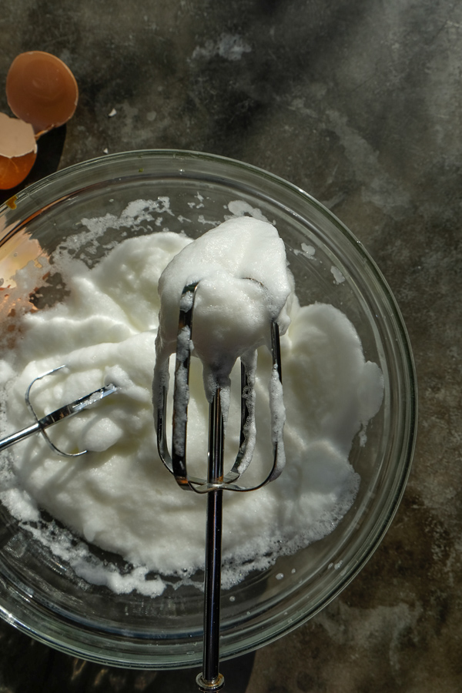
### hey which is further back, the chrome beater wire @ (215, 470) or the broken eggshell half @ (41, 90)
broken eggshell half

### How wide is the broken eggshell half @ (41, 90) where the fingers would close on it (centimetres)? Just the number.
4.4

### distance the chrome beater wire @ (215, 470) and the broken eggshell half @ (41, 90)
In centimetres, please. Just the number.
22.8

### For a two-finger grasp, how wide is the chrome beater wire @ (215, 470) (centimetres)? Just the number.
4.6

